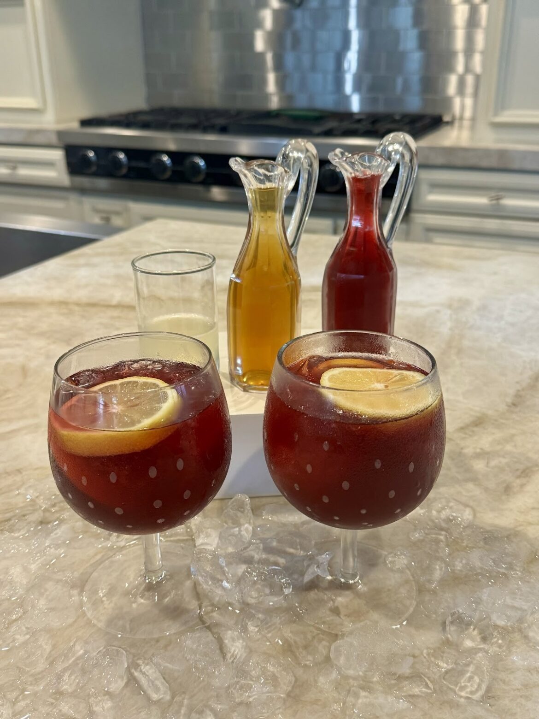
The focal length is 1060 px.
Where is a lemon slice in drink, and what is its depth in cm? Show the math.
Position in the image: (119, 417)
Endpoints: (59, 434), (179, 400)
Apparent span = √((179 − 59)² + (434 − 400)²) = 125 px
Actual span ≈ 6.7 cm
Distance from the camera = focal length × actual span / apparent span = 1060 × 6.7 / 125 = 56.8 cm
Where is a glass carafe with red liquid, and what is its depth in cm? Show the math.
Position in the image: (366, 238)
Endpoints: (352, 328), (387, 135)
Apparent span = √((387 − 352)² + (328 − 135)²) = 196 px
Actual span ≈ 14.0 cm
Distance from the camera = focal length × actual span / apparent span = 1060 × 14.0 / 196 = 75.7 cm
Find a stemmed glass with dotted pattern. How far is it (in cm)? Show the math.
Position in the image: (138, 466)
Endpoints: (137, 332), (143, 636)
Apparent span = √((143 − 137)² + (636 − 332)²) = 304 px
Actual span ≈ 16.9 cm
Distance from the camera = focal length × actual span / apparent span = 1060 × 16.9 / 304 = 58.9 cm
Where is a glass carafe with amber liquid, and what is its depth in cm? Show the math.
Position in the image: (268, 262)
Endpoints: (248, 387), (290, 142)
Apparent span = √((290 − 248)² + (387 − 142)²) = 249 px
Actual span ≈ 17.6 cm
Distance from the camera = focal length × actual span / apparent span = 1060 × 17.6 / 249 = 74.9 cm
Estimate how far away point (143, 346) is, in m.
0.640
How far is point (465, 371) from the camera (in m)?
0.873
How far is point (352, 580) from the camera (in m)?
0.626
